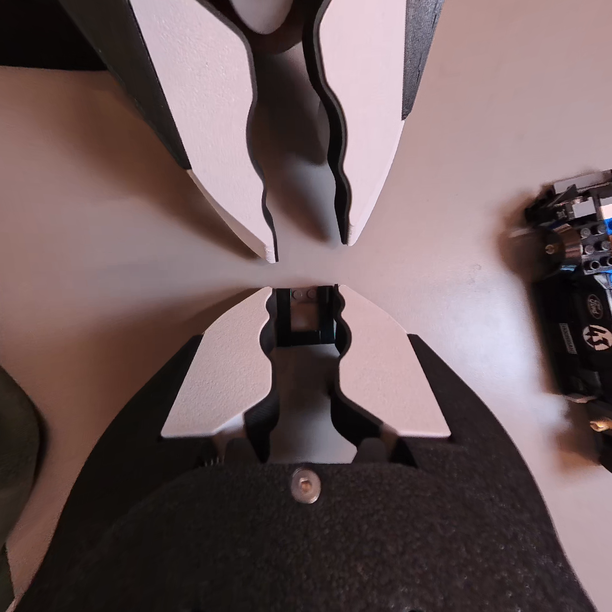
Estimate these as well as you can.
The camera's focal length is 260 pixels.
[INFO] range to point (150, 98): 76 mm
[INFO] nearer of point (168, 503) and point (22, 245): point (168, 503)
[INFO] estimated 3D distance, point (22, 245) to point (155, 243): 77 mm
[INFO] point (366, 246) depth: 148 mm
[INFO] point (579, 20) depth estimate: 147 mm
